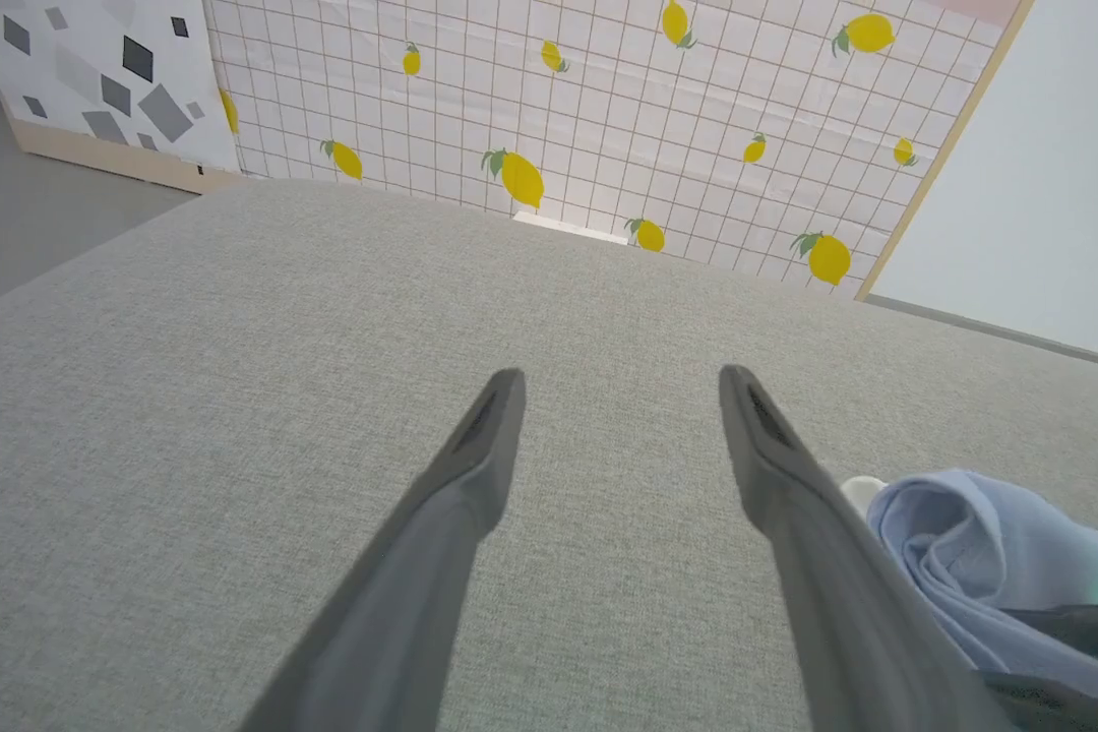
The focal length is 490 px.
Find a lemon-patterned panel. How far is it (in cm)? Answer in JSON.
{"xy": [566, 103], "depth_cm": 80.8}
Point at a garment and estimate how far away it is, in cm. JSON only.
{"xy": [983, 539], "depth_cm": 19.7}
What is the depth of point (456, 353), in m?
0.268
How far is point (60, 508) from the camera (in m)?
0.171
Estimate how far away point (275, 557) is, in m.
0.174
